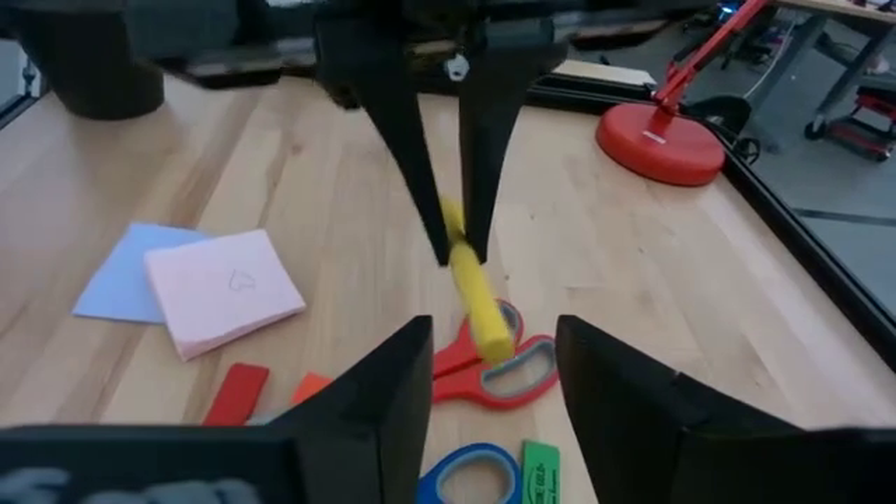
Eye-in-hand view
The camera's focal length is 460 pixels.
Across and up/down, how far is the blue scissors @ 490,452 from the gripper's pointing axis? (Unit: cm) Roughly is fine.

Right by 1 centimetre and down by 13 centimetres

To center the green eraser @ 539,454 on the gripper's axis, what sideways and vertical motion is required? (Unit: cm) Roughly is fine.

Right by 4 centimetres / down by 14 centimetres

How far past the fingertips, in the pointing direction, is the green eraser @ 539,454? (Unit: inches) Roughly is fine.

4 inches

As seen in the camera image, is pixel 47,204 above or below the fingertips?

Above

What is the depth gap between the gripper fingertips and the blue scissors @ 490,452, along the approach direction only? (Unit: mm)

92 millimetres

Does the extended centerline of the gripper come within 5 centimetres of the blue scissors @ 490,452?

No

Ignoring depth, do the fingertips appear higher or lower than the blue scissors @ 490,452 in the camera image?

Higher

